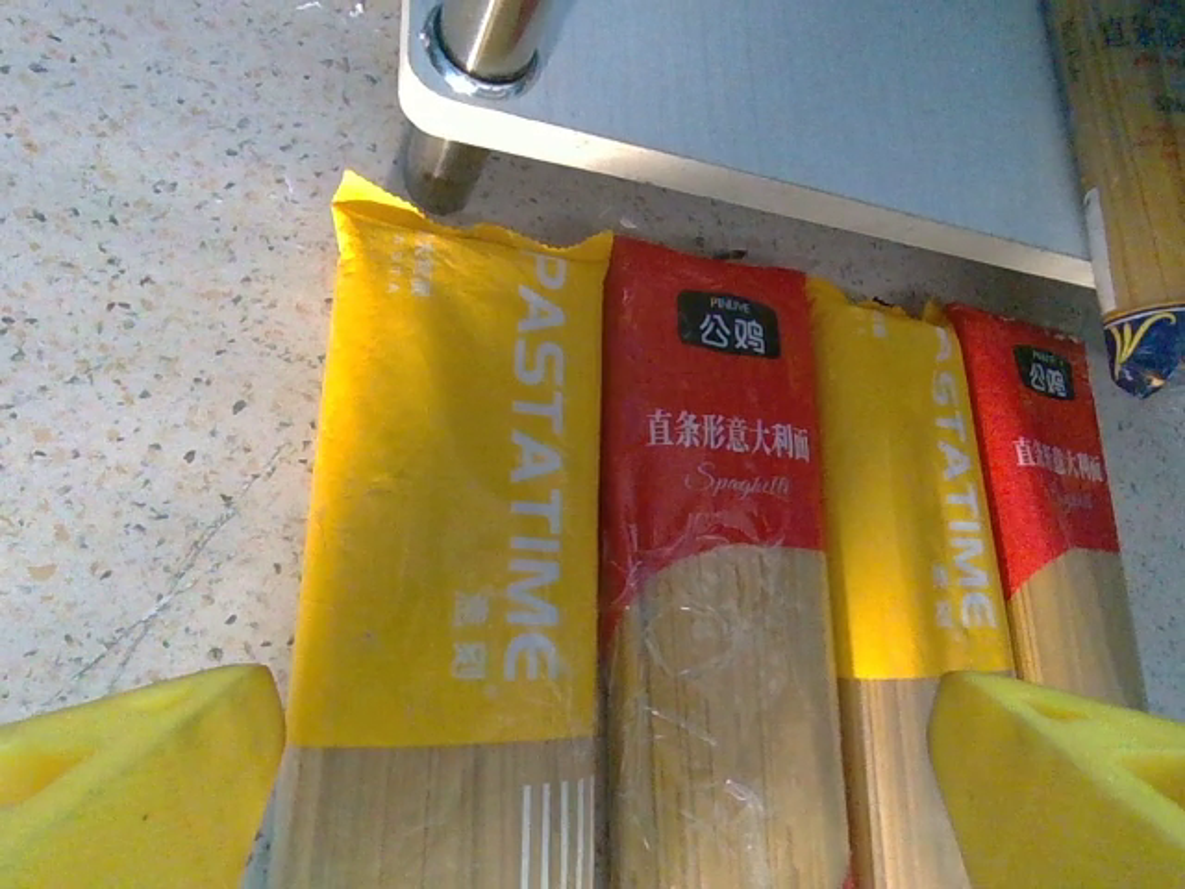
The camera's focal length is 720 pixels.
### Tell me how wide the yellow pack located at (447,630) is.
around 0.080 meters

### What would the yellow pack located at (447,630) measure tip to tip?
around 0.143 meters

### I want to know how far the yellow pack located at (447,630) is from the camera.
around 0.187 meters

